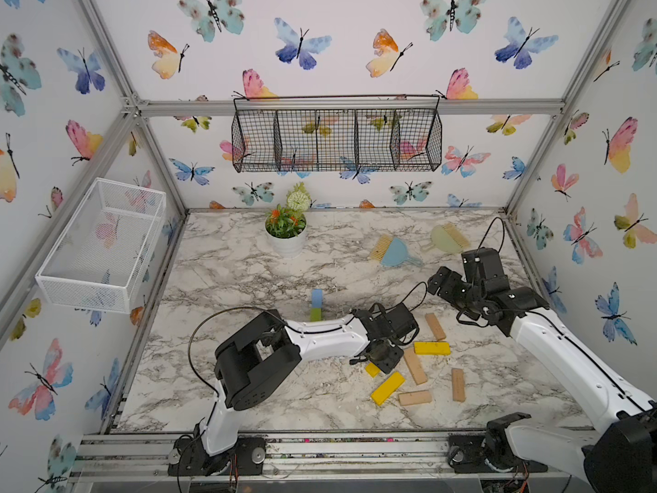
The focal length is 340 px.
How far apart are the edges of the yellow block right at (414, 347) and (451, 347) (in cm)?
9.5
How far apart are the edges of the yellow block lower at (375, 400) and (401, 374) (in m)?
0.091
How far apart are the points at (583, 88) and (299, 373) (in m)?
1.040
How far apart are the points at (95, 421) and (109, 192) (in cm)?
55.9
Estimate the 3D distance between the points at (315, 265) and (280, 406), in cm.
41.7
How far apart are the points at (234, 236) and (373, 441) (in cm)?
74.1
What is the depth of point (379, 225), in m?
1.191
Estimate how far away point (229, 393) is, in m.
0.492
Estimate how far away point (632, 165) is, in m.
0.774
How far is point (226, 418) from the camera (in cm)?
54.5
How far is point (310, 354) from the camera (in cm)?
53.7
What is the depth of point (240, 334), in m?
0.521
